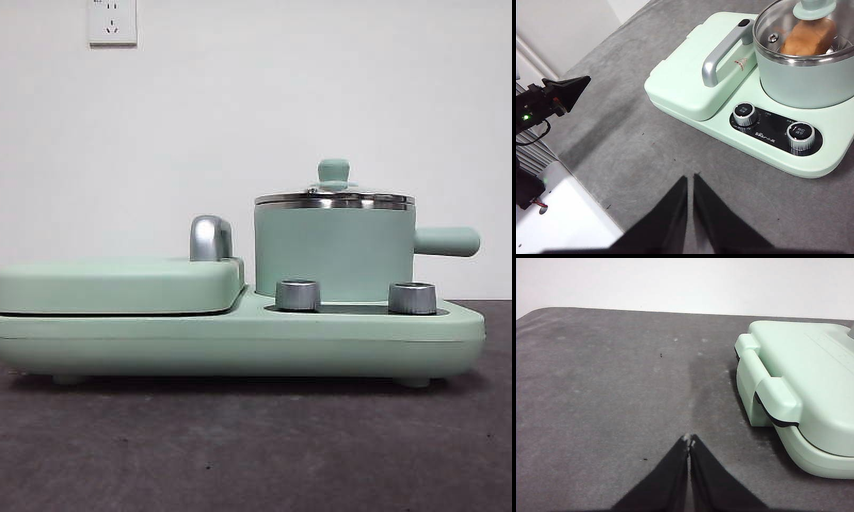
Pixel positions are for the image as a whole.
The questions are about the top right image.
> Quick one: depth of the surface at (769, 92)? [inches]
approximately 14.6 inches
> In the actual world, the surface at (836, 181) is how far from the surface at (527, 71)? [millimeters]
approximately 1369 millimeters
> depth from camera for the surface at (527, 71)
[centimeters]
approximately 118.8 centimeters
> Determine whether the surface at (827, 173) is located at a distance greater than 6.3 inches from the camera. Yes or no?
yes
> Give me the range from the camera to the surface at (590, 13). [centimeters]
approximately 131.3 centimeters
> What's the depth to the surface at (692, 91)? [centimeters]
approximately 40.0 centimeters
